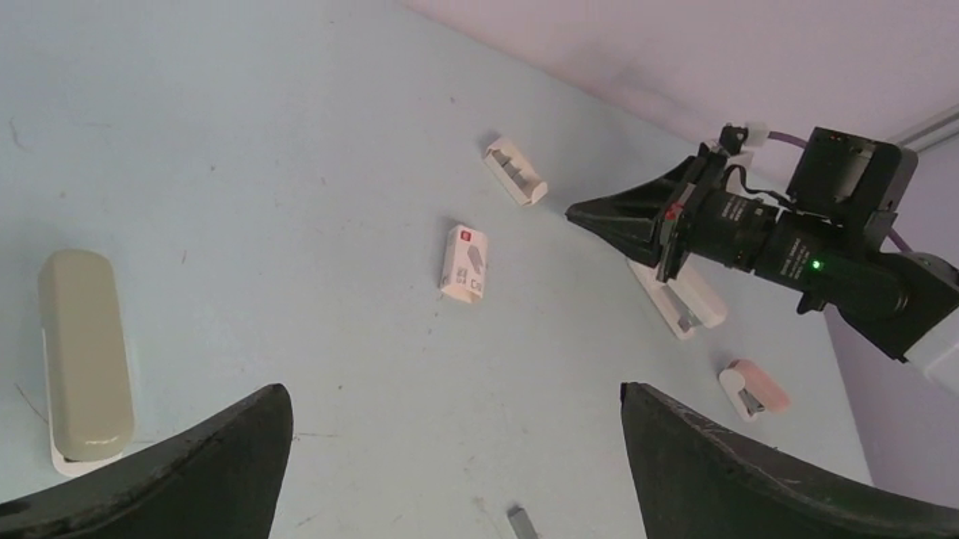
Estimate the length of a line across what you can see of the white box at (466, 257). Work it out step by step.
True size ≈ 5.8 cm
Opposite edges: (460, 300), (470, 229)
Size in pixels = sqrt((470 - 460)^2 + (300 - 229)^2) = 72 px
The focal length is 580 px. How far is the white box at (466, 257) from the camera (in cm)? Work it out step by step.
Depth = focal length * true size / size in pixels = 580 * 5.8 / 72 = 46.7 cm
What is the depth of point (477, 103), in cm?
54.0
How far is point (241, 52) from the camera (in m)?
0.416
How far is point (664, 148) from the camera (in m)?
0.703
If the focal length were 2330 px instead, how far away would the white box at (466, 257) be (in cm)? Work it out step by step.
Depth = focal length * true size / size in pixels = 2330 * 5.8 / 72 = 187.7 cm
